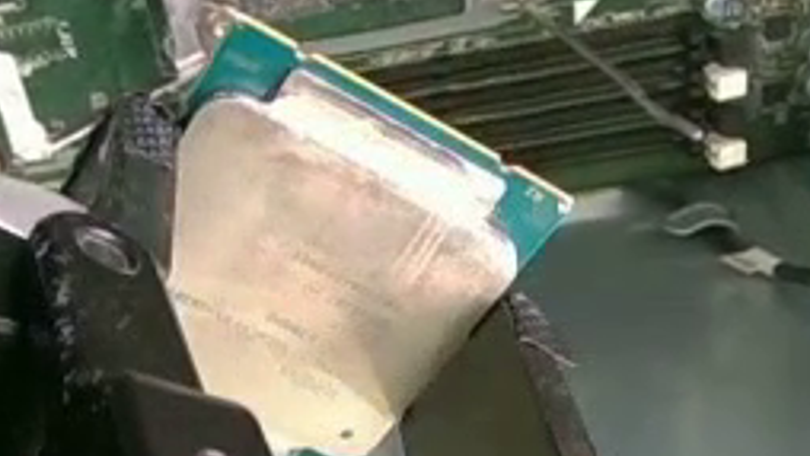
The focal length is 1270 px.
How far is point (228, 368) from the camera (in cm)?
15.5
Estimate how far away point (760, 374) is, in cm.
28.3
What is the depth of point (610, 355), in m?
0.300
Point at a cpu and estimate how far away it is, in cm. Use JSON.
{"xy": [333, 266], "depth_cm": 14.6}
